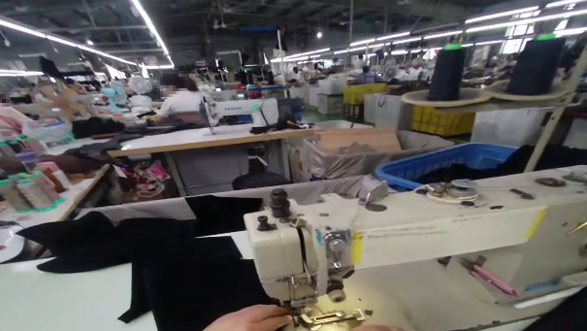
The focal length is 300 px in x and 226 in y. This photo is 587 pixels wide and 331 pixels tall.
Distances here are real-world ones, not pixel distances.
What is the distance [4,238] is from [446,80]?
1088mm

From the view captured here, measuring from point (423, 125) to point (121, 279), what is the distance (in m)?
5.389

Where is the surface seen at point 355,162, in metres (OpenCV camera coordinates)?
(0.287, -0.010, 1.456)

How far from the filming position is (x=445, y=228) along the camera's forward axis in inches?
11.34

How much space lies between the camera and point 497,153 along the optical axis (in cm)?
146.2

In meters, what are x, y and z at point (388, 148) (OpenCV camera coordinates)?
(0.540, -0.115, 1.810)

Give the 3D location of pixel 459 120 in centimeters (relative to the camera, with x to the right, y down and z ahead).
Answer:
(228.3, -77.8, 451.0)

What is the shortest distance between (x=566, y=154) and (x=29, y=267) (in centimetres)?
167.9

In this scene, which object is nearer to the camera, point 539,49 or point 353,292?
point 353,292

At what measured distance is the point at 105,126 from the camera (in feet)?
8.766

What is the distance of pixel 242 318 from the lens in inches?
12.11

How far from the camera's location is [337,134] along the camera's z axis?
190.1 centimetres

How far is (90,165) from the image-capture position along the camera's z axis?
56.56 inches

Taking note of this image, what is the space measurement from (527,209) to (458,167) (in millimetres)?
1296

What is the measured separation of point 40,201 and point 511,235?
4.260 ft

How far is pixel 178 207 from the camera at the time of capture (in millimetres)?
1040

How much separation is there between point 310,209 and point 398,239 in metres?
0.097

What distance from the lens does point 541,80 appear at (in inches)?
23.12

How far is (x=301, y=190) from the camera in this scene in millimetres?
1144
